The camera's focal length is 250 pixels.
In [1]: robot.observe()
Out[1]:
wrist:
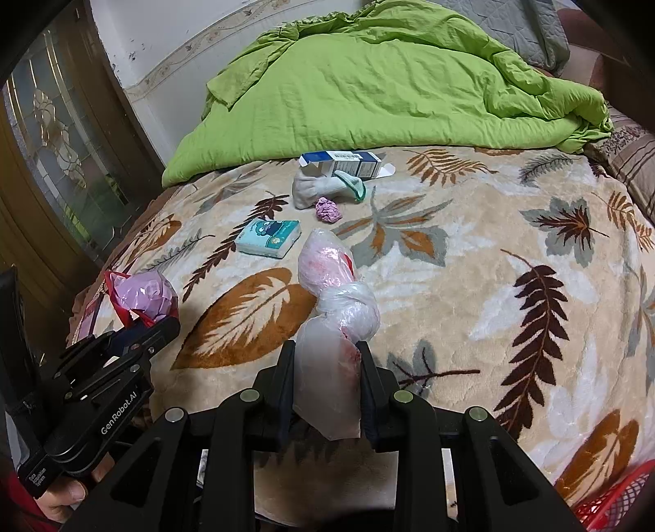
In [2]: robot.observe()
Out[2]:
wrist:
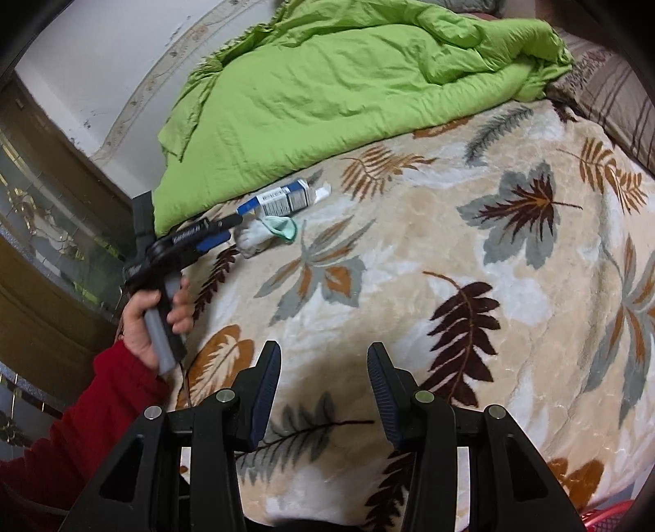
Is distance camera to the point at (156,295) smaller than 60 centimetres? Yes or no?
yes
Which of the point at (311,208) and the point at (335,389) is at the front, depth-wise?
the point at (335,389)
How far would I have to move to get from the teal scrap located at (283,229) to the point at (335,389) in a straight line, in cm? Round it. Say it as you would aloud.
twenty-two centimetres
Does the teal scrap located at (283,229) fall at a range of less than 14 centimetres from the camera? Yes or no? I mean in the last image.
no
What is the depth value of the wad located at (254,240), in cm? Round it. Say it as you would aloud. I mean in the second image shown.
thirty-four centimetres
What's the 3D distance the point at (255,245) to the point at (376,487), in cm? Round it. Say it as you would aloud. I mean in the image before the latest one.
twenty-eight centimetres
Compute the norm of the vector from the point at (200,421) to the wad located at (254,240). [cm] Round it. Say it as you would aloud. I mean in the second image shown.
thirty centimetres
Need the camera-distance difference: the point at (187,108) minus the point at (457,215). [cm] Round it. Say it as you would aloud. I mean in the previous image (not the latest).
fifty-five centimetres
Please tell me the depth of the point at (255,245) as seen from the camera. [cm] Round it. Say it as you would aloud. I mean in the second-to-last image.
thirty centimetres
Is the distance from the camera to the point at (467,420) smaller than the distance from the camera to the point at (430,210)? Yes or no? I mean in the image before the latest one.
yes
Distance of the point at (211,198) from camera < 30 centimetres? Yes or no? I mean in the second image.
no
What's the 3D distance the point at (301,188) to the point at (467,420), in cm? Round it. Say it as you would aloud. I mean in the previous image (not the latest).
thirty-two centimetres
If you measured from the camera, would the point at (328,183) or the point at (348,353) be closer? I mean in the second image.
the point at (348,353)
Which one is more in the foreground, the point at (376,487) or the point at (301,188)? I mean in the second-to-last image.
the point at (376,487)
